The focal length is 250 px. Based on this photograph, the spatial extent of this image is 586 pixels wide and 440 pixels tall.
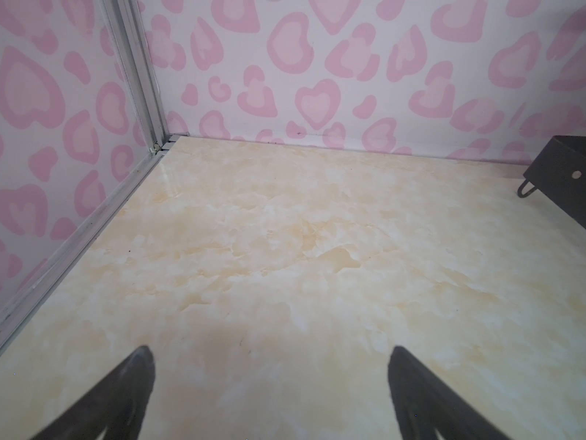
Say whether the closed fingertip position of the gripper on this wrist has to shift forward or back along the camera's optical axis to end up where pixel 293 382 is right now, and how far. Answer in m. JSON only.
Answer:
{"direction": "forward", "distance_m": 0.085}

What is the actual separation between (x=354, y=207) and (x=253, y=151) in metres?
0.187

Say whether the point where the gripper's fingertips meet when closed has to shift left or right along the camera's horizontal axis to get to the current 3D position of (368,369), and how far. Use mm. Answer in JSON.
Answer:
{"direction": "right", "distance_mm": 66}

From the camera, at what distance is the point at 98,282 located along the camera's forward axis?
0.701 ft

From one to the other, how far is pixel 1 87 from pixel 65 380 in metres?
0.264

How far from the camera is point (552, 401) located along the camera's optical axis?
19.3 centimetres

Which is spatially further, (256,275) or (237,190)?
(237,190)

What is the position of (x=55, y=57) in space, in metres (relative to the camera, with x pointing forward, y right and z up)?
(0.258, -0.276, 0.177)

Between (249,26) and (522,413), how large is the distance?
1.558 feet

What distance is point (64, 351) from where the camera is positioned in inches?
6.76

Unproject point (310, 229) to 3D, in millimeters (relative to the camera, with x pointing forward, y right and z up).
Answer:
(288, 19, -11)

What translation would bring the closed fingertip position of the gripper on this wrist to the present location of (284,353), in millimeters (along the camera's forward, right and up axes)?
(98, 3, -46)

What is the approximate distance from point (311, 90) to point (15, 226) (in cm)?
42.1

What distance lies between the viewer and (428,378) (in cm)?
7.8

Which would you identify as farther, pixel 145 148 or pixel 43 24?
pixel 145 148

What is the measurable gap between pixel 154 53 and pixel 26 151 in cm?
23.7

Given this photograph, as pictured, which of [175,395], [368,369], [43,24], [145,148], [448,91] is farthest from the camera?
[145,148]

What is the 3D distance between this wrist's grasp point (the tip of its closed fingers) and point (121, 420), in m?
0.049

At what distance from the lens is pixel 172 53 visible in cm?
37.5

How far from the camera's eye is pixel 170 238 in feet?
0.848

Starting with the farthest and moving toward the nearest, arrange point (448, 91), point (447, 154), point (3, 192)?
point (447, 154)
point (448, 91)
point (3, 192)

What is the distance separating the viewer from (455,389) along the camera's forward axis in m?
0.189

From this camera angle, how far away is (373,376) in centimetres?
18.8

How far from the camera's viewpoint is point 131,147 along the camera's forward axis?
39.9 cm

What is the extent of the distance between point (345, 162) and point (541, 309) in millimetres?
262

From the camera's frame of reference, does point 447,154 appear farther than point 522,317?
Yes

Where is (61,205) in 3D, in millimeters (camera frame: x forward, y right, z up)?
(283, -295, 18)
